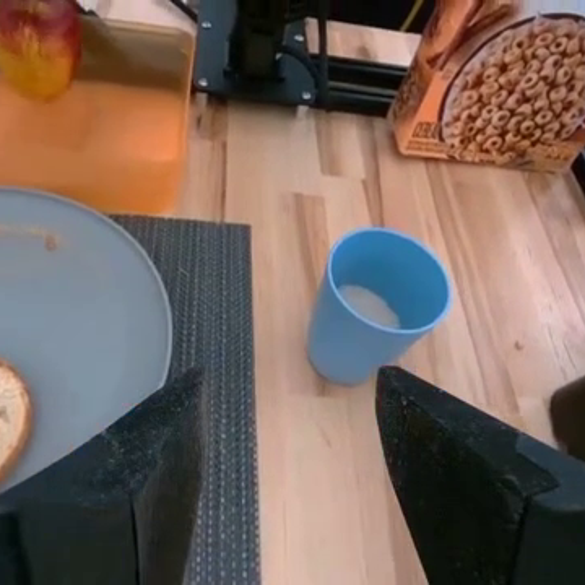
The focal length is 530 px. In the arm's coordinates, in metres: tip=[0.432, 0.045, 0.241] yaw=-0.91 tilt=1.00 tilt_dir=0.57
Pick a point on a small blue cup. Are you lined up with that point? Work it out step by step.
Small blue cup: at (379, 304)
Where the gripper would land, going straight down: (203, 573)
Offset right in the image ~ 0.115 m
Offset up in the image ~ 0.171 m
Image right, in the arm's axes = (cos(yaw), sin(yaw)) = (cos(-0.91), sin(-0.91)) = (0.614, -0.790)
Image up, in the arm's axes = (-sin(yaw), cos(yaw)) = (0.790, 0.614)
Move = offset right * image right + offset up * image up = 0.115 * (0.614, -0.790) + 0.171 * (0.790, 0.614) = (0.206, 0.014) m
New position = tip + move = (0.432, 0.045) + (0.206, 0.014) = (0.638, 0.059) m
Length of the move = sqrt(0.206**2 + 0.014**2) = 0.206 m
Lined up (within 0.02 m)? 0.206 >= 0.02, so no
